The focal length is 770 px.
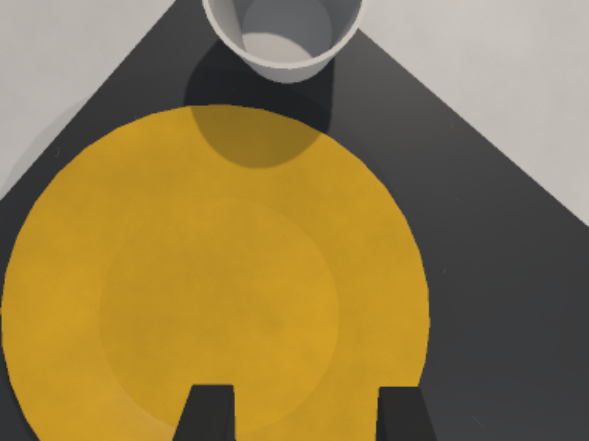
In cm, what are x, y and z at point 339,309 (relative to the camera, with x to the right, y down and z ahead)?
(2.8, 5.6, 47.6)

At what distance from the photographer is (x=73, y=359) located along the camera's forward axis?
46.9 centimetres

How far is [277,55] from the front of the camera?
19.26 inches

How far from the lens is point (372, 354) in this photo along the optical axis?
46.7 centimetres

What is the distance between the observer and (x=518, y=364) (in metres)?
0.477

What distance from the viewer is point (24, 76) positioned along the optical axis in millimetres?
493

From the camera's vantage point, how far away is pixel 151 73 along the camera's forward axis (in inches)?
19.39

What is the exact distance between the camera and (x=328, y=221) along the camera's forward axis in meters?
0.476

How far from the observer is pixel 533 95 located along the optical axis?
49.1 centimetres
